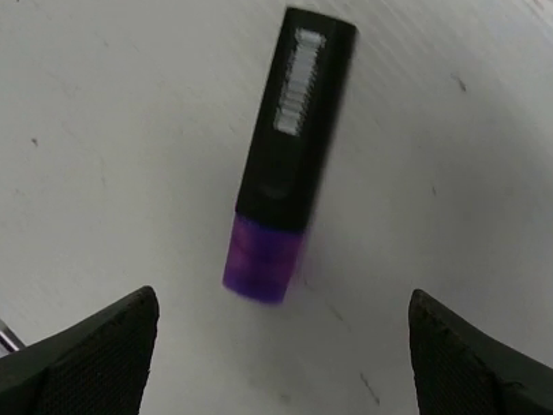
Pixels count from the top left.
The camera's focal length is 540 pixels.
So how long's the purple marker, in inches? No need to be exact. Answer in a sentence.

The physical length of the purple marker comes to roughly 4 inches.

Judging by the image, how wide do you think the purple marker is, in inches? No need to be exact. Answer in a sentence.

Width-wise, the purple marker comes in at 1 inch.

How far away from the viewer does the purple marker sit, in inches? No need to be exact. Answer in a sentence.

The camera sees the purple marker at a depth of 7 inches.

